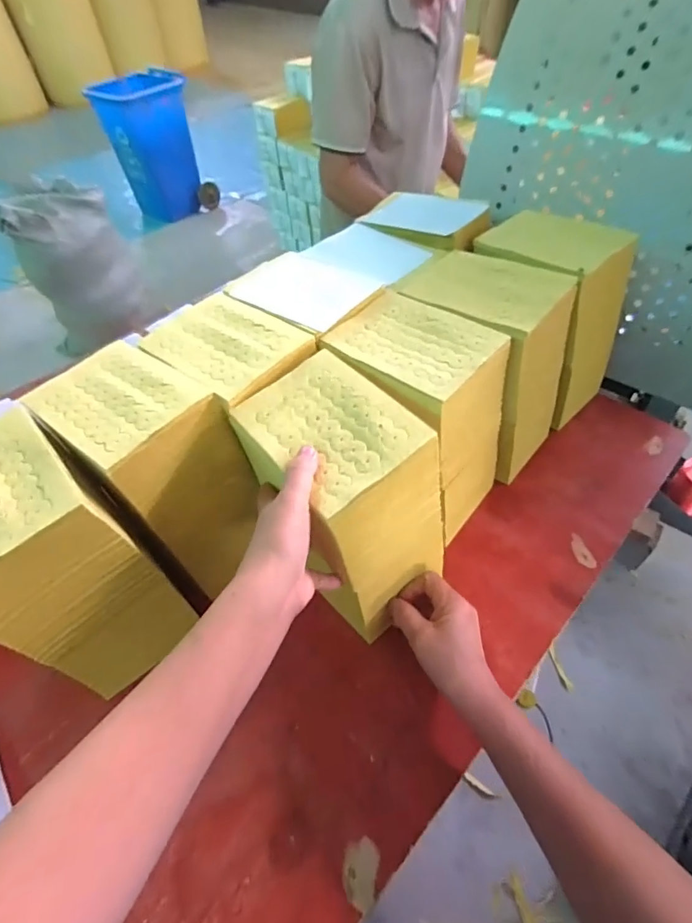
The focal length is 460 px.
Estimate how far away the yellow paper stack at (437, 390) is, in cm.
55.3
